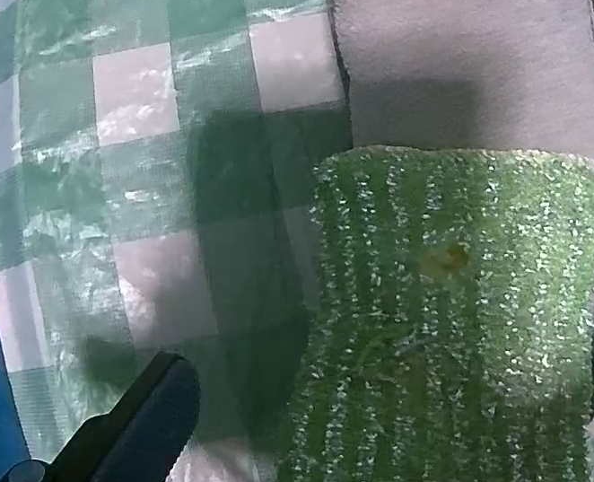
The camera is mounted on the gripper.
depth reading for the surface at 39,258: 0.178 metres.
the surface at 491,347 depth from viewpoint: 0.119 metres.
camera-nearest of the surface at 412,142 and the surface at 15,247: The surface at 412,142.
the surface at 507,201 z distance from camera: 0.123 metres.
